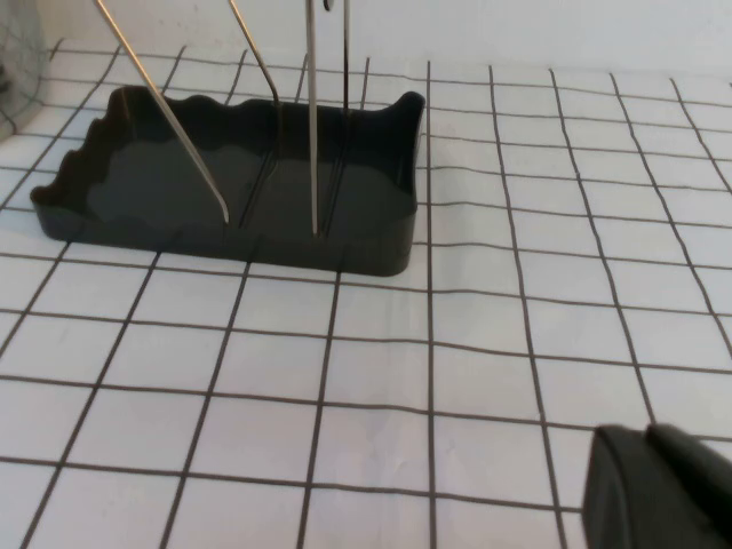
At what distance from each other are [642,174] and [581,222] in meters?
0.074

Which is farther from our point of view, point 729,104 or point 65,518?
point 729,104

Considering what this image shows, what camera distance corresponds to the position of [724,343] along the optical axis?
346 mm

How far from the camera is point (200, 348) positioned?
324mm

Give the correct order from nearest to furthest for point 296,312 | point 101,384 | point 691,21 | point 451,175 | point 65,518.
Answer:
point 65,518
point 101,384
point 296,312
point 451,175
point 691,21

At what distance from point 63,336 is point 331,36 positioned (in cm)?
33.0

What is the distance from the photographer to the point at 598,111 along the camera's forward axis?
0.508 metres

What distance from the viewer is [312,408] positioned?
0.993 feet

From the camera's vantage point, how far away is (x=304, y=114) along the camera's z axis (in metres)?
0.456

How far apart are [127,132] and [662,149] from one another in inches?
14.04

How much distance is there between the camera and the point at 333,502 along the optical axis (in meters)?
0.271

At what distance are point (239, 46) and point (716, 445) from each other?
1.438 ft

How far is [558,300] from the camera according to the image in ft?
1.186

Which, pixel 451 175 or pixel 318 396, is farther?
pixel 451 175

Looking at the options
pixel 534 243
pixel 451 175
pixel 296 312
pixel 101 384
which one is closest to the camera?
pixel 101 384

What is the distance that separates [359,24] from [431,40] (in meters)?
0.057

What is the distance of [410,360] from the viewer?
32.6 centimetres

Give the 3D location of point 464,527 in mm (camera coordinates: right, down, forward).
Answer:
(39, 91, 267)

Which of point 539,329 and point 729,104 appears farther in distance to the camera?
point 729,104

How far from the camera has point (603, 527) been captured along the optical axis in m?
0.107

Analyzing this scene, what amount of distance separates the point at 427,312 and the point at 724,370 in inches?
5.64

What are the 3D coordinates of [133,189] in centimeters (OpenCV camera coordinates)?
(-13.6, -5.9, 41.1)

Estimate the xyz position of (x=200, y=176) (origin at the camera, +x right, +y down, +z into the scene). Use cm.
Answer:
(-10.0, -6.9, 42.4)
